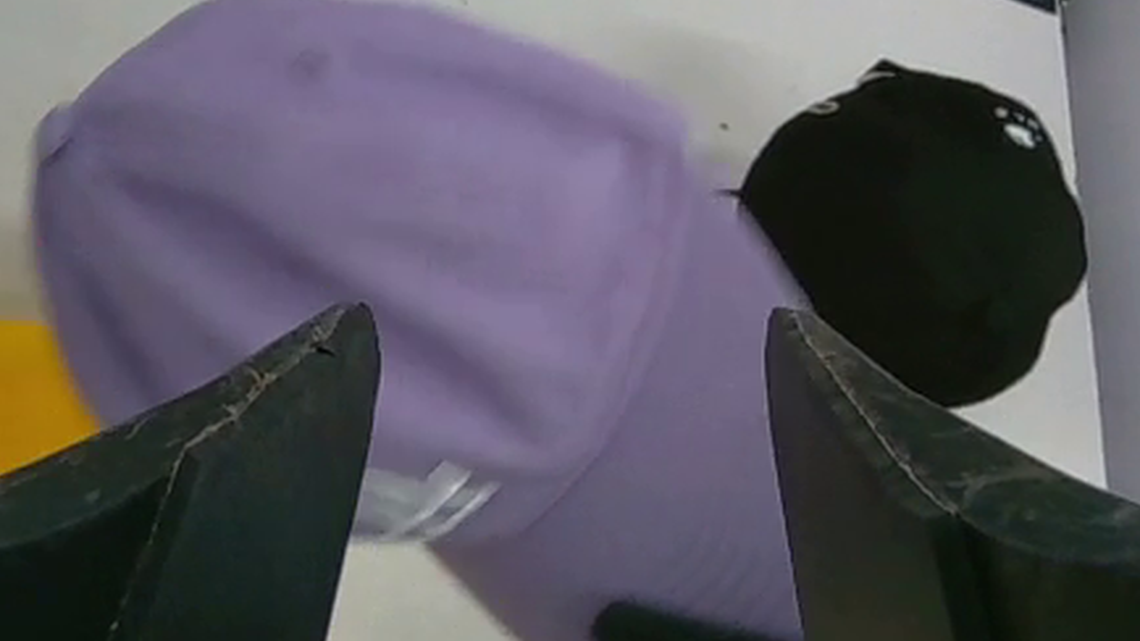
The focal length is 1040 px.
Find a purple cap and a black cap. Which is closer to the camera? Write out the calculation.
Purple cap: pixel (295, 153), depth ≈ 23.7 cm
Black cap: pixel (915, 203), depth ≈ 49.3 cm
Compare the depths: 23.7 < 49.3
Closer to the camera: purple cap
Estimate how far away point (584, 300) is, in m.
0.242
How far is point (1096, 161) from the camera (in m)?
0.961
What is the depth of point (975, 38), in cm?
88.9
